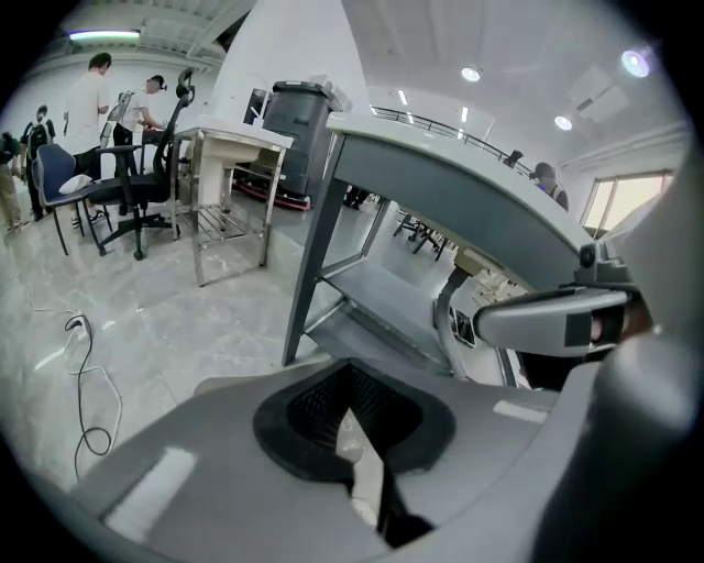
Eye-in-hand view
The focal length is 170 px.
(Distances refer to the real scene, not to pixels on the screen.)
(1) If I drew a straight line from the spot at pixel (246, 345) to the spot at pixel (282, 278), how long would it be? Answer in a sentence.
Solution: That's roughly 49.2 cm.
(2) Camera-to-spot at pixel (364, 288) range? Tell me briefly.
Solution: Depth: 47.7 cm.
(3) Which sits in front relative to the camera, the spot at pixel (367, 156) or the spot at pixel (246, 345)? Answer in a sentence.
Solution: The spot at pixel (367, 156) sits closer.
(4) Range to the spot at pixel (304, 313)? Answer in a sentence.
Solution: I'd estimate 48.3 cm.
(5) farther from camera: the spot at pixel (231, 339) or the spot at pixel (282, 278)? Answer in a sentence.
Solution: The spot at pixel (282, 278) lies farther out.
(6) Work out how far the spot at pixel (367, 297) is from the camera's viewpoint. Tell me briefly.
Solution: About 44.8 cm.
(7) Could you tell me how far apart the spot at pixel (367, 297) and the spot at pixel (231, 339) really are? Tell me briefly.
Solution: Looks like 60.1 cm.
